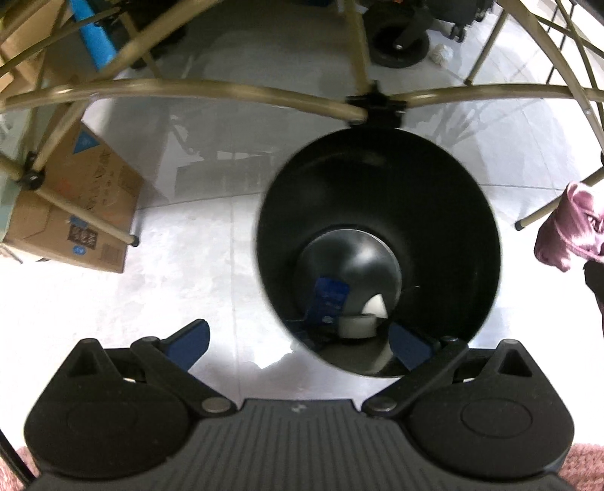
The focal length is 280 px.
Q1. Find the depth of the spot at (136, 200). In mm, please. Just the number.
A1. 535

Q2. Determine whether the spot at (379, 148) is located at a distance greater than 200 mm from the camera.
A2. Yes

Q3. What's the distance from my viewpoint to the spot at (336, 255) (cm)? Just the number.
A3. 49.1

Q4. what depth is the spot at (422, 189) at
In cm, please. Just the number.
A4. 29.1

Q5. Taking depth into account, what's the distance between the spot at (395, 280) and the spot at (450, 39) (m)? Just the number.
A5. 0.845

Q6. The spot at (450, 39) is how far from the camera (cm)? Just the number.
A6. 63.4

